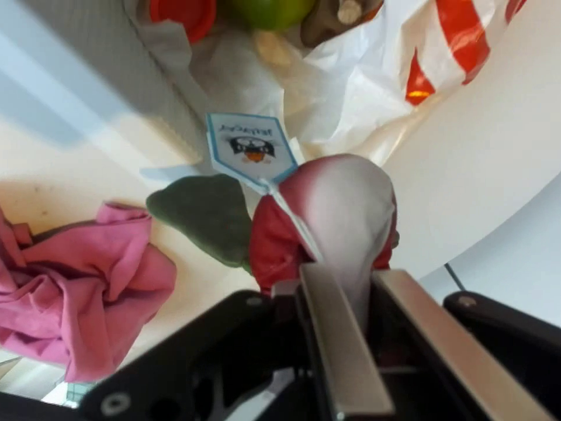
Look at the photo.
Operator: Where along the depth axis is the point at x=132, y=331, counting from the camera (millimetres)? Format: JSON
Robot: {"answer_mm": 351}
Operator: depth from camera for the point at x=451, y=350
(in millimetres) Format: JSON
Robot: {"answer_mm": 95}
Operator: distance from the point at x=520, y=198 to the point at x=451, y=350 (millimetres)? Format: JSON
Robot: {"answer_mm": 721}
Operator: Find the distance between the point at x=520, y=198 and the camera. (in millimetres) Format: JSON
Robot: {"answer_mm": 722}
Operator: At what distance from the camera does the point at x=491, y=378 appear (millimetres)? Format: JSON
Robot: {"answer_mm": 85}
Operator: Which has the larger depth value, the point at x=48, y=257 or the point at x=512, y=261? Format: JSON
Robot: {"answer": "point at x=512, y=261"}
